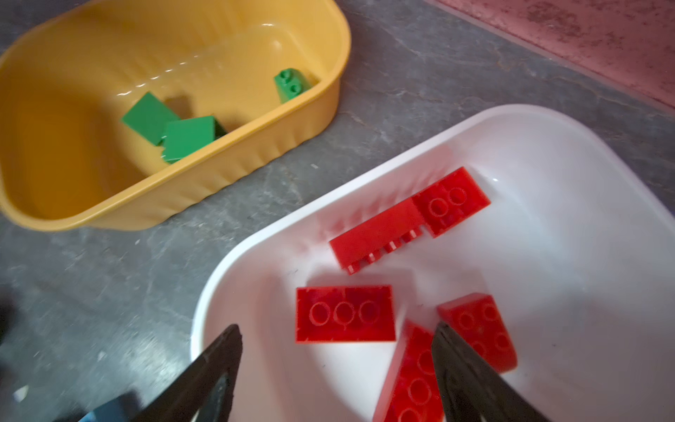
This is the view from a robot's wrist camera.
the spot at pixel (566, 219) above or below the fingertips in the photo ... above
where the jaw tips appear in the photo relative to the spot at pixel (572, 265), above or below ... below
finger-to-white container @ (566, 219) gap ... 174 millimetres
